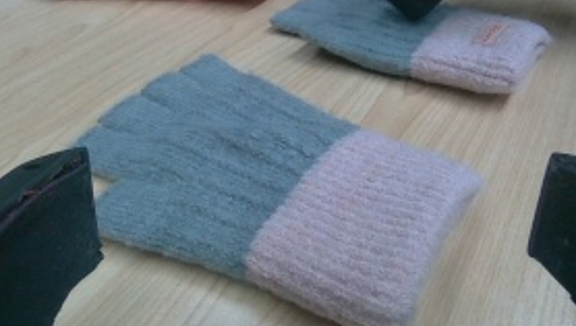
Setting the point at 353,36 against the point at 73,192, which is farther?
the point at 353,36

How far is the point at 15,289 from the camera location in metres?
0.066

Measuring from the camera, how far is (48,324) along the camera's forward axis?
75 millimetres

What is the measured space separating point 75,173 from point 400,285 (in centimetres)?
9.1

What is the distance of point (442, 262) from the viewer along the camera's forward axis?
15.6cm

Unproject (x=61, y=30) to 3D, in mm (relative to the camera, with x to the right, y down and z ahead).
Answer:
(-156, -91, 300)

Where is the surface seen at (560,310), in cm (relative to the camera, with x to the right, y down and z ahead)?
(8.4, 4.5, 14.2)

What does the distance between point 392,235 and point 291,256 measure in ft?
0.105

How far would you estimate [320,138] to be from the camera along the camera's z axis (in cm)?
18.7

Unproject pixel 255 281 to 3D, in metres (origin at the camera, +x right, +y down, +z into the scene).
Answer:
(-0.010, 0.037, 0.143)

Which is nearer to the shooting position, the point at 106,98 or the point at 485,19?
the point at 106,98

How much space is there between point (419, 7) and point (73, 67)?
205 mm

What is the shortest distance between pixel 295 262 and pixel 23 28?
0.280 metres

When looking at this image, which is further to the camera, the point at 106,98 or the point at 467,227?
the point at 106,98

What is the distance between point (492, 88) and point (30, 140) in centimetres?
22.6

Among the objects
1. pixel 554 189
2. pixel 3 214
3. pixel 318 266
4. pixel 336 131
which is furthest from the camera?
pixel 336 131

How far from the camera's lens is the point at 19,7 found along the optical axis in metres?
0.333

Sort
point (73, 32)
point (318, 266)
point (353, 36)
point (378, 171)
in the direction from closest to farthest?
point (318, 266) < point (378, 171) < point (353, 36) < point (73, 32)

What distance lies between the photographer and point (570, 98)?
9.14 inches

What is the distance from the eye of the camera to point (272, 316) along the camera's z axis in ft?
0.460

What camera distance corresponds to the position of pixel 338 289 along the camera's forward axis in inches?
5.16

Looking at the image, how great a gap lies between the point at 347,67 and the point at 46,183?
0.205 meters

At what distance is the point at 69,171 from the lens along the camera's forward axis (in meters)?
0.082
